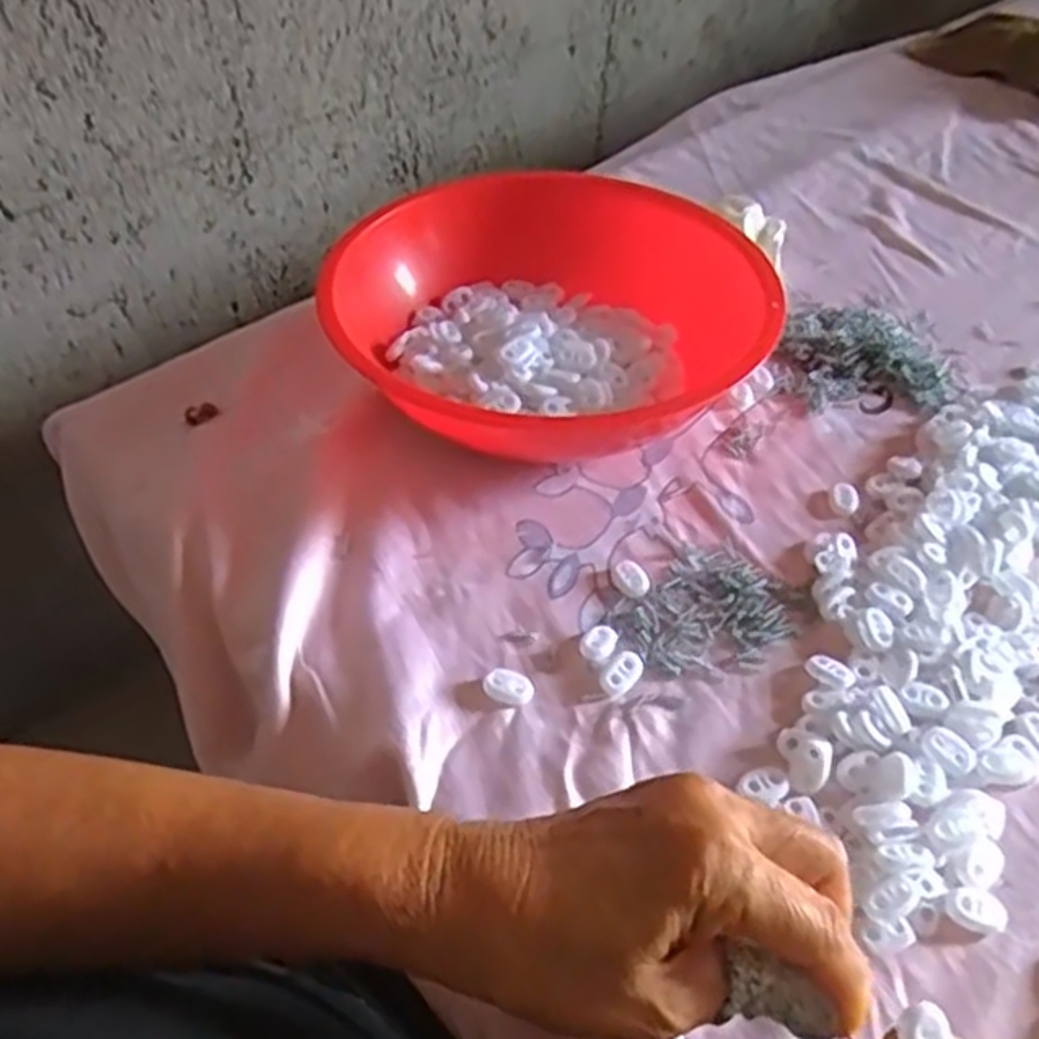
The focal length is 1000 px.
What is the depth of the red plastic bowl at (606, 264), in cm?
59.7
